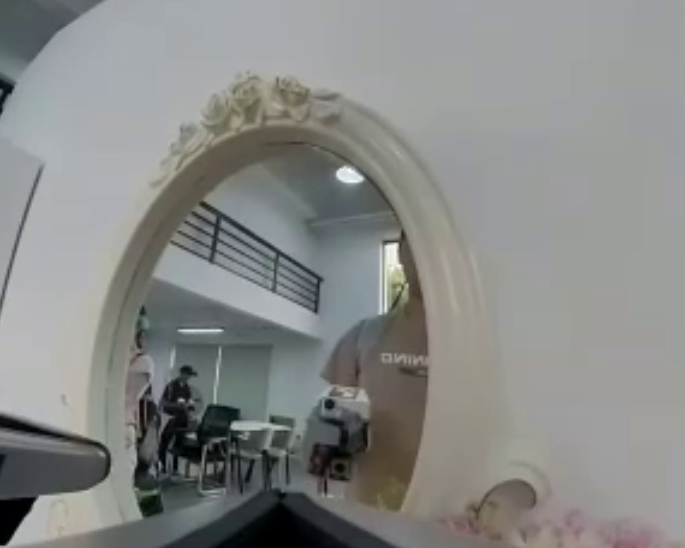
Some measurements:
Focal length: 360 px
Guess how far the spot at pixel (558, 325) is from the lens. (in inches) Close to 10.0 inches.
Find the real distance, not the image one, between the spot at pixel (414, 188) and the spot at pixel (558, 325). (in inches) Best guess: 6.1 inches.
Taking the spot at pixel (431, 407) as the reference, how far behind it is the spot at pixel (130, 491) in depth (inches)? By about 5.8 inches.
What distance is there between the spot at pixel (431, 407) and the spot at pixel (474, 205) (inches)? Straight line: 6.5 inches.
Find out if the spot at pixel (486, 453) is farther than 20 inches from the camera no
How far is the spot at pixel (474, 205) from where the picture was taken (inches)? Roughly 11.9 inches.
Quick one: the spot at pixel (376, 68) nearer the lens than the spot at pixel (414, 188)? no
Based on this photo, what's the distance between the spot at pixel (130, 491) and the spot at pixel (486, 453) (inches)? 18.1 inches
